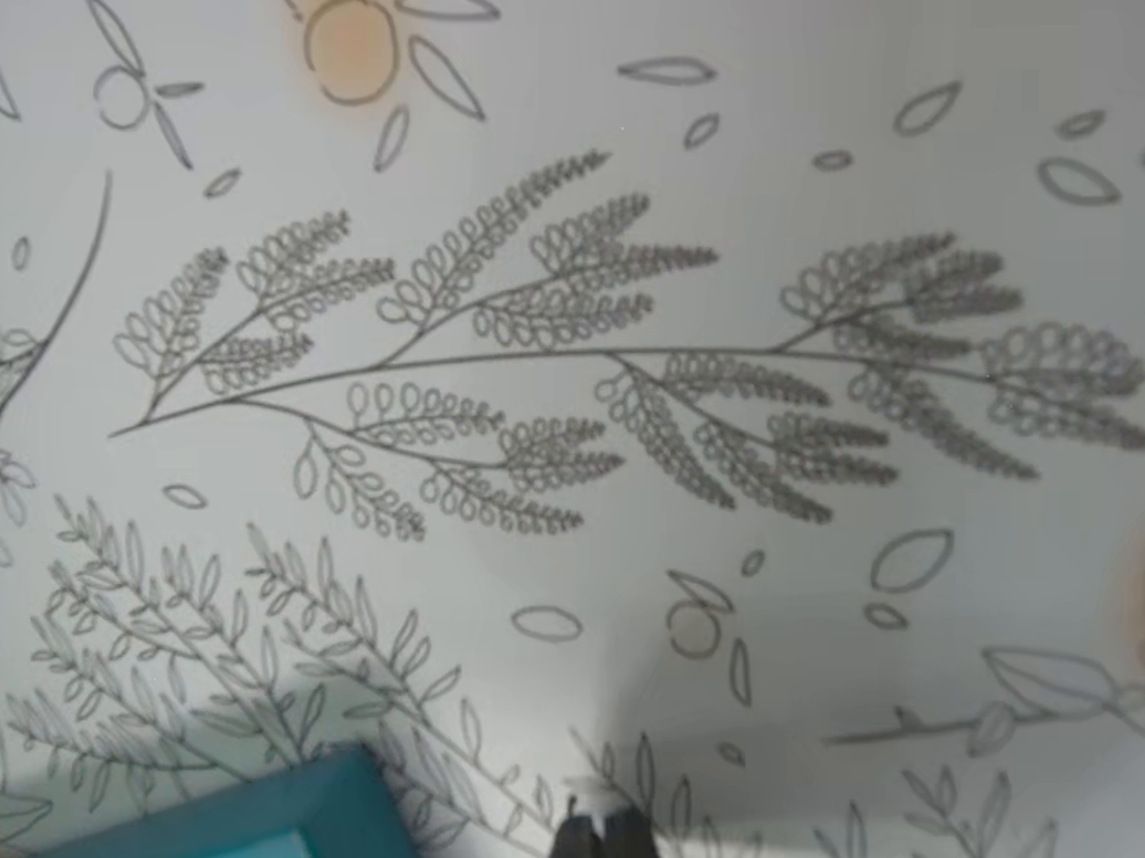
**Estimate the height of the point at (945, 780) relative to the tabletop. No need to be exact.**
0 centimeters.

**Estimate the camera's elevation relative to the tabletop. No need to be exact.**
9 centimeters.

